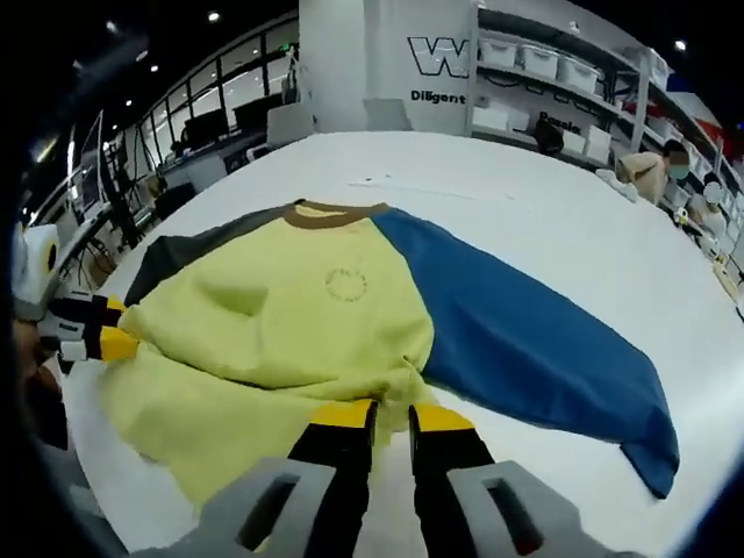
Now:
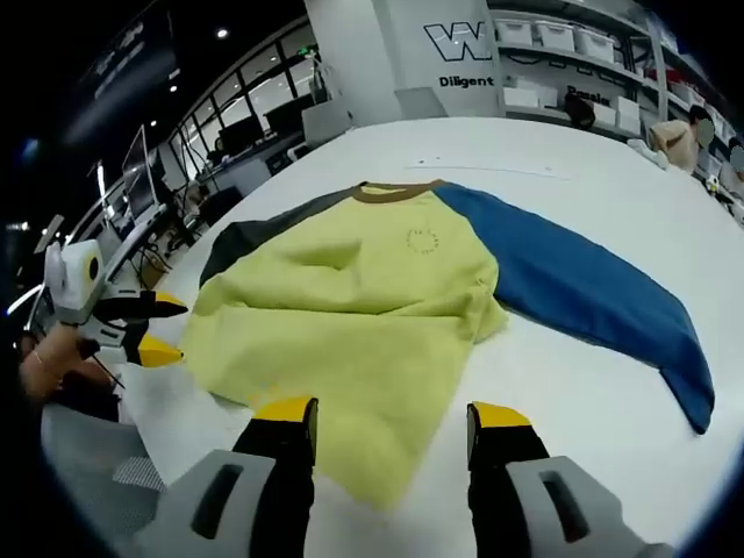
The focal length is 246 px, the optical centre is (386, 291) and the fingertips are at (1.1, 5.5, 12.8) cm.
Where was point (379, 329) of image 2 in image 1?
[283, 411]
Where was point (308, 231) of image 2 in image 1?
[229, 257]
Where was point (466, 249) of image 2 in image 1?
[398, 301]
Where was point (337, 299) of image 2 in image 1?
[238, 362]
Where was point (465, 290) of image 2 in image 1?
[383, 374]
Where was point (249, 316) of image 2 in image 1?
[156, 366]
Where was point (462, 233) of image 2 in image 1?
[396, 277]
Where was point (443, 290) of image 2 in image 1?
[361, 360]
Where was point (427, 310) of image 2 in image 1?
[336, 393]
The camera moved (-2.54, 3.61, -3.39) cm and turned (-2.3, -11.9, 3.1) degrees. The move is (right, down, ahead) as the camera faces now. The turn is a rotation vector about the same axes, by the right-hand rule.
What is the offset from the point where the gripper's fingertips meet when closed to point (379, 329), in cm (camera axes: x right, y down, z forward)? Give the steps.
In image 1: (283, 411)
Lens distortion: too large to triangulate
Depth by eye: about 16.2 cm
Right of the camera = (x - centre x) * depth / focal length = (379 - 386) * 16.2 / 246 = -0.5 cm
Down from the camera = (y - centre y) * depth / focal length = (329 - 291) * 16.2 / 246 = 2.5 cm
From the fingertips = (right, down, depth) - fingertips = (-0.5, 2.5, 16.2) - (1.1, 5.5, 12.8) = (-1.6, -3.0, 3.4) cm
Between the fingers? no
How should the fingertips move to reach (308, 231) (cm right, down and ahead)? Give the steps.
In image 1: (229, 257)
Lens distortion: significant, but it mostly cancels in the depth
Corrected for the turn = (229, 257) rotated by (2.3, 11.9, -3.1) degrees = (291, 257)
Shift in y = 257 - 231 = 26 px
Pixels from centre = 257 - 291 = -34 px
Depth = (focal length * move down - pixels from centre * move ahead) / shift = (246 * 3.61 - (-34) * (-3.39)) / 26 = (888.06 - 115.26) / 26 = 772.8 / 26 = 29.7 cm
Right of the camera: about -9.9 cm
Down from the camera: about -7.6 cm
From the fingertips = (right, down, depth) - fingertips = (-9.9, -7.6, 29.7) - (1.1, 5.5, 12.8) = (-11.0, -13.1, 16.9) cm
Between the fingers? no
